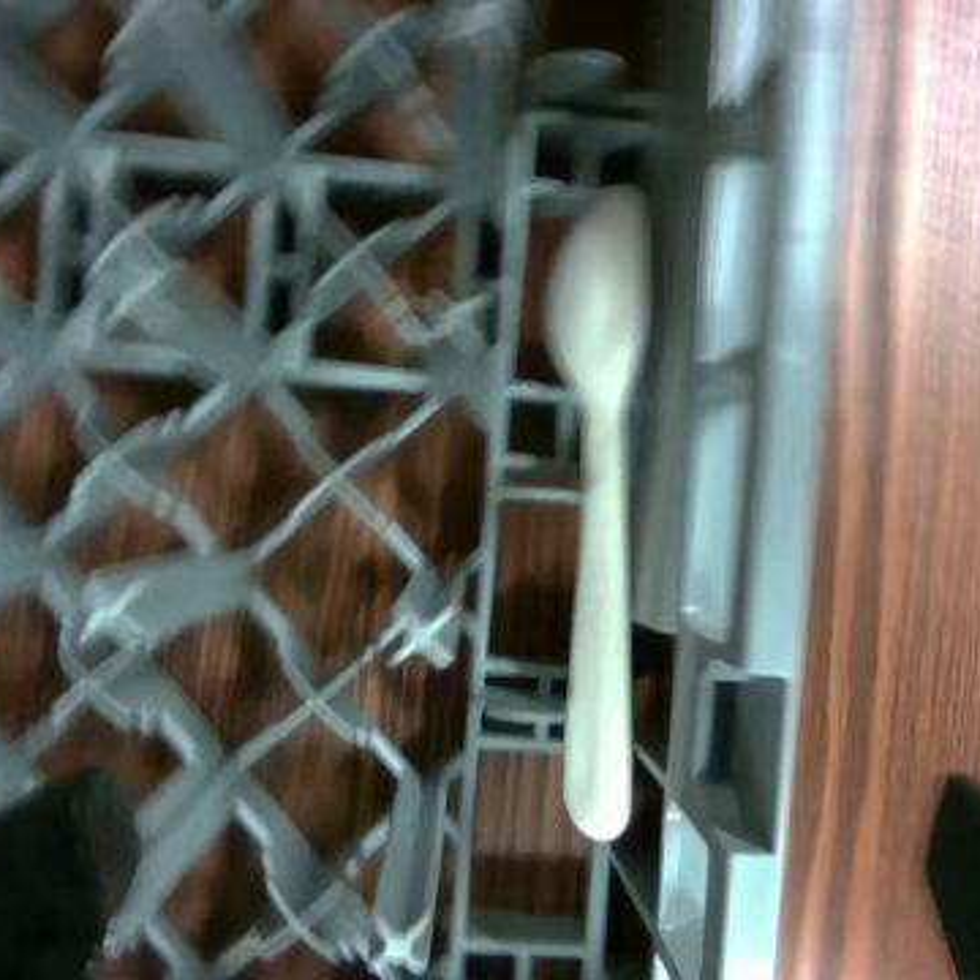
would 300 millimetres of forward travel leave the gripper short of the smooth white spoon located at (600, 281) no
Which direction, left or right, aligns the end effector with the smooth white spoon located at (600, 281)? The answer is right.
